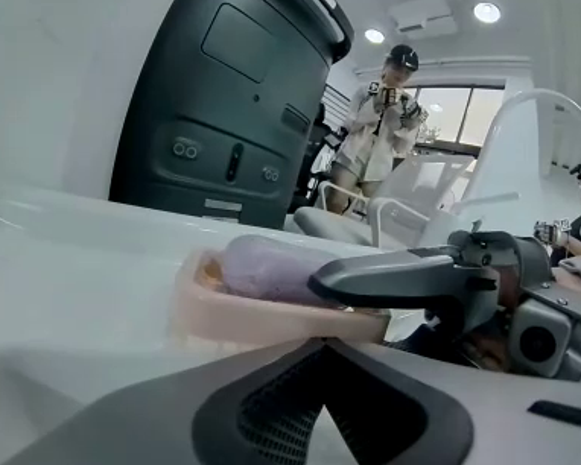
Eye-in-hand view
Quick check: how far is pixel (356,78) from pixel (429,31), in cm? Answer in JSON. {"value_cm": 234.5}
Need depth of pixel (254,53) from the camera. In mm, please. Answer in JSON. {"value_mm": 414}
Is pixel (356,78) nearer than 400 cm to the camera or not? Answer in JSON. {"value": false}
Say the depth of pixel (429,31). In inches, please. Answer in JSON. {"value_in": 130.8}
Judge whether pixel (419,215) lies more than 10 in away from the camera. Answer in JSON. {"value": true}
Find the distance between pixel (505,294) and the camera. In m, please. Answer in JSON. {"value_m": 0.100}
